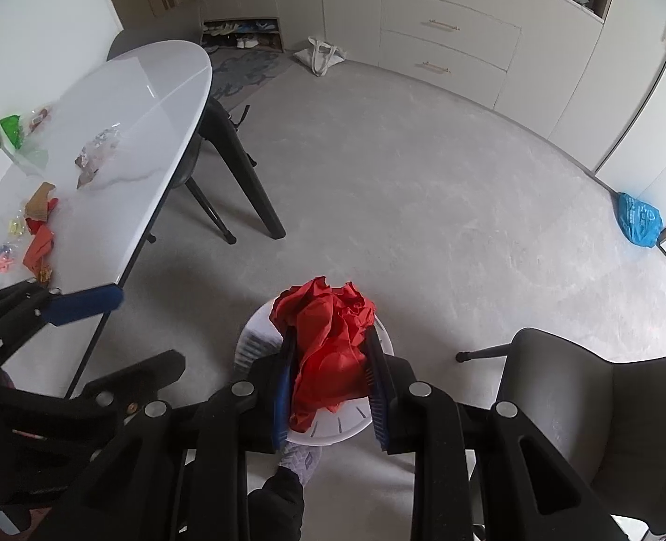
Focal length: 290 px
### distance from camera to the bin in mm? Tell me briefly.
About 427 mm.

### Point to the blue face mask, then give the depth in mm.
There isn't a blue face mask in this view.

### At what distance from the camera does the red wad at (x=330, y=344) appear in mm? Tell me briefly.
Somewhere near 100 mm.

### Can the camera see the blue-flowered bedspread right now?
no

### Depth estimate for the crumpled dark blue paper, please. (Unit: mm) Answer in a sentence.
No crumpled dark blue paper in view, so I can't say.

